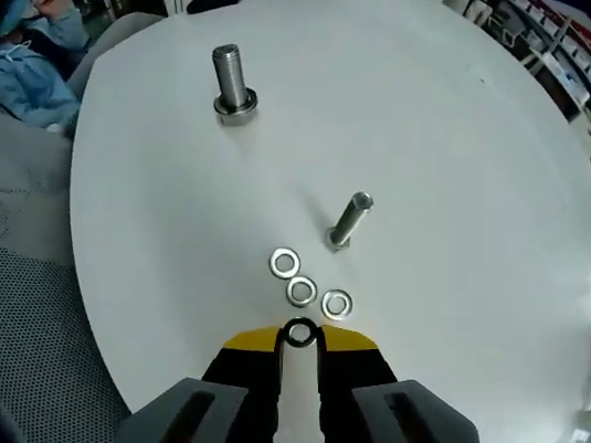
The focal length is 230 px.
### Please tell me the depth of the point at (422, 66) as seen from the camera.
232 millimeters

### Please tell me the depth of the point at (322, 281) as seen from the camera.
142 millimeters

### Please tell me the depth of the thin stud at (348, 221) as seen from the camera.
110 millimeters

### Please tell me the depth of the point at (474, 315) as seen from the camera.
133 millimeters

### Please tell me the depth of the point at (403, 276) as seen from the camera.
144 millimeters

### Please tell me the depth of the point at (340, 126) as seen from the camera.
183 millimeters

